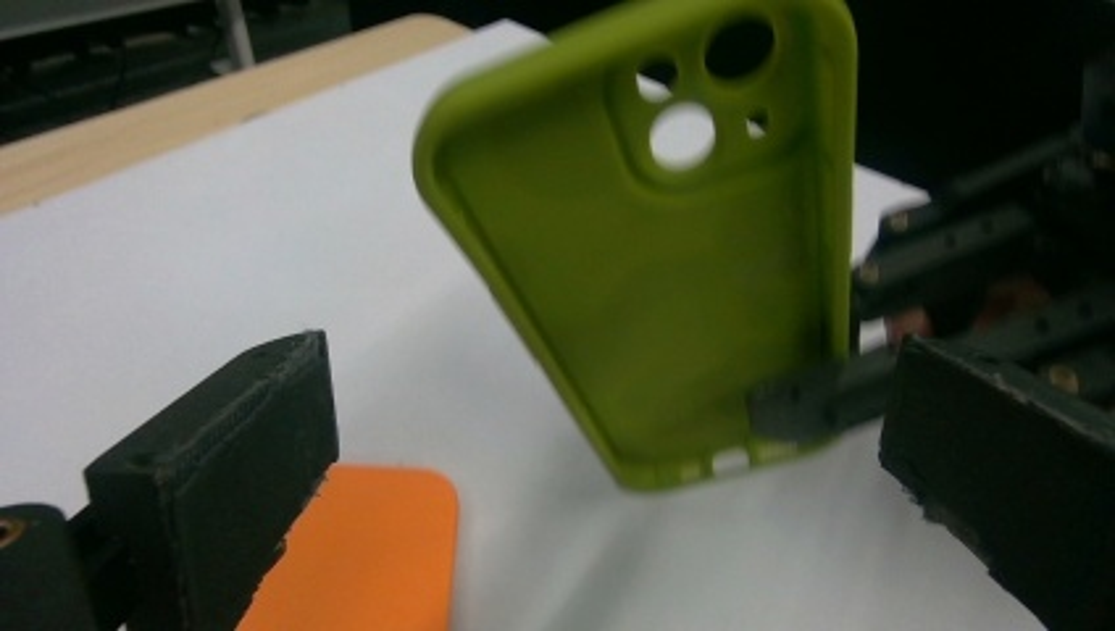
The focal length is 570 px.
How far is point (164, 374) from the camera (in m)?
0.231
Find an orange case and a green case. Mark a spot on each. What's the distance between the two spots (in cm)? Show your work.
Orange case: pixel (356, 553), depth ≈ 18.5 cm
Green case: pixel (658, 248), depth ≈ 13.1 cm
Offset across the image ≈ 12.8 cm
Depth offset = 18.5 - 13.1 = 5.4 cm
Straight-line distance = √(offset across the image² + depth offset²) = √(12.8² + 5.4²) = 13.9 cm
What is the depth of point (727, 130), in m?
0.113
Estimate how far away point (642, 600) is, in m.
0.198
